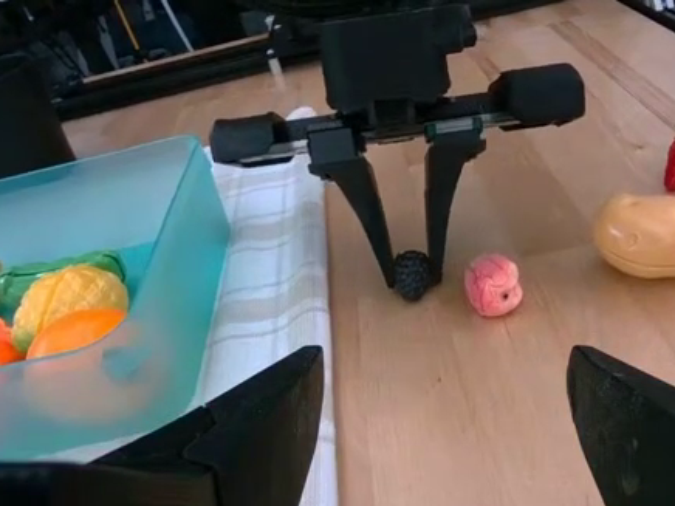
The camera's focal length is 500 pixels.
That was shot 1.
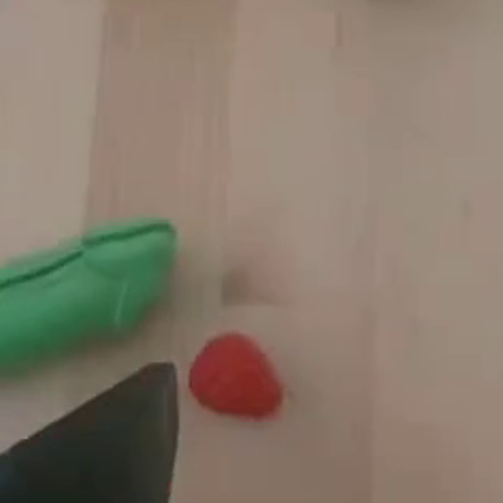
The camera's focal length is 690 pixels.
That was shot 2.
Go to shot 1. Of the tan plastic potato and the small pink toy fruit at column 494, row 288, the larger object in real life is the tan plastic potato.
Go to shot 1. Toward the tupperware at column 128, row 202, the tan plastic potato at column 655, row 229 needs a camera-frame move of 31 cm left, 3 cm up and 11 cm forward.
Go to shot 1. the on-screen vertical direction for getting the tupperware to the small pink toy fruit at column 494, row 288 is down
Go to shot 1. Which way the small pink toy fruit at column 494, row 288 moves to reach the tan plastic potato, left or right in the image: right.
